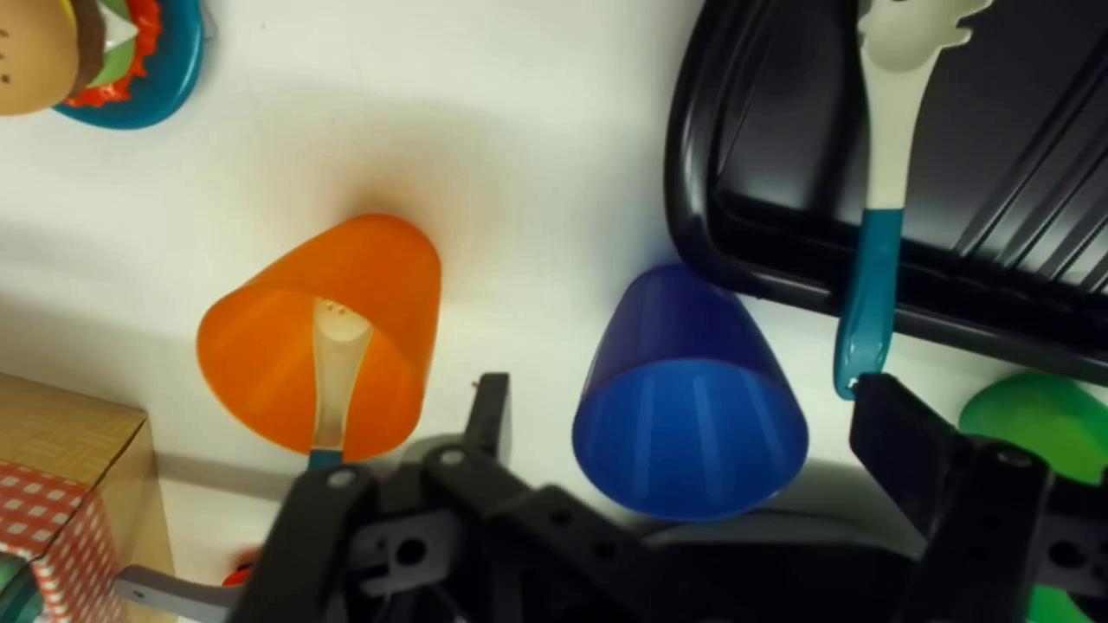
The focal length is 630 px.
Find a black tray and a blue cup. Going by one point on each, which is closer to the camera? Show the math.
Black tray: pixel (692, 224), depth ≈ 22.2 cm
Blue cup: pixel (687, 381), depth ≈ 27.8 cm
Comparison: 22.2 < 27.8
Closer to the camera: black tray
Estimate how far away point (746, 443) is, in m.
0.241
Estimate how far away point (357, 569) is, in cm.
9.7
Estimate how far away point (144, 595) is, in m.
0.342
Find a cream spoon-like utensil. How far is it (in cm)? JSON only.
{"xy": [335, 372], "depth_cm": 23.9}
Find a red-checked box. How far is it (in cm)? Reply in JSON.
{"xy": [66, 502], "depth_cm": 29.3}
